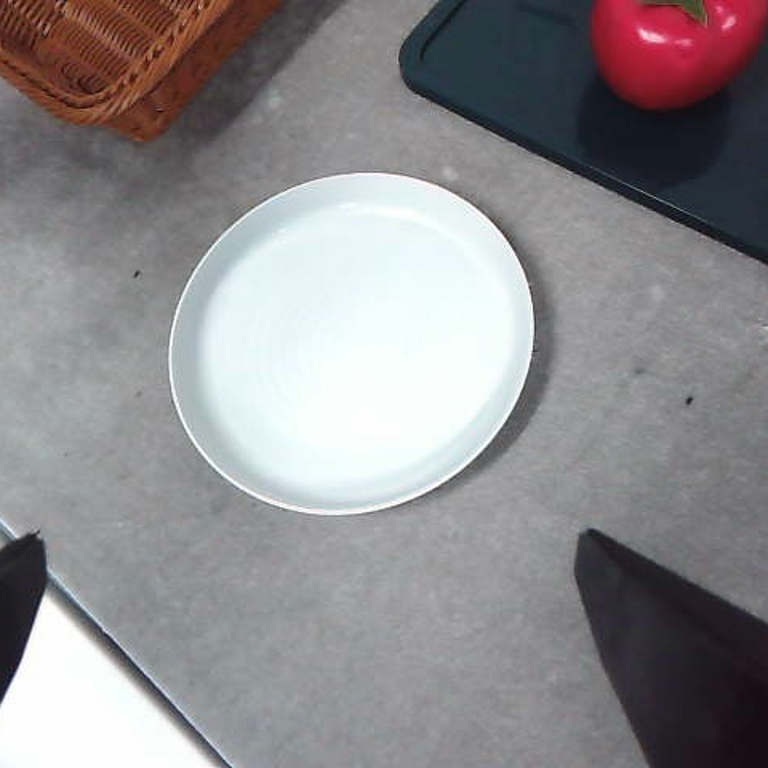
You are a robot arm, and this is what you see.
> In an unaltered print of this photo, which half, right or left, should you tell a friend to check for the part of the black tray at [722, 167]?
right
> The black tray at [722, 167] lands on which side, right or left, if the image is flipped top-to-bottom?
right
